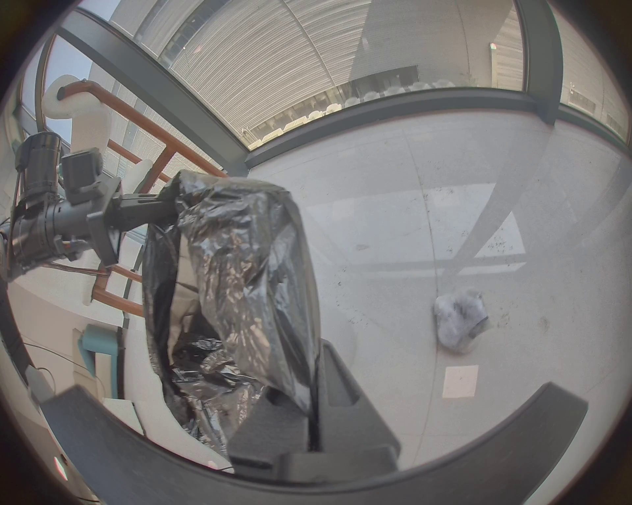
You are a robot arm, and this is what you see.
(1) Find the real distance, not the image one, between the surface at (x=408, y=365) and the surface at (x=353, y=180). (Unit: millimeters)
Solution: roughly 498mm
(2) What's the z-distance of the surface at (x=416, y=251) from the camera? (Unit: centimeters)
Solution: roughly 33.7cm
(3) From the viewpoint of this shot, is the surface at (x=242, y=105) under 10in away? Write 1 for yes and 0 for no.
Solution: 0
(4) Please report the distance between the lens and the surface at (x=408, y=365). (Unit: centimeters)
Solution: roughly 26.2cm
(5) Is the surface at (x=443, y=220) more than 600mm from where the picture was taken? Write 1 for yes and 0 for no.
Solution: 0
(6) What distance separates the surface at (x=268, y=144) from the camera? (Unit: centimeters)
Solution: roughly 77.3cm
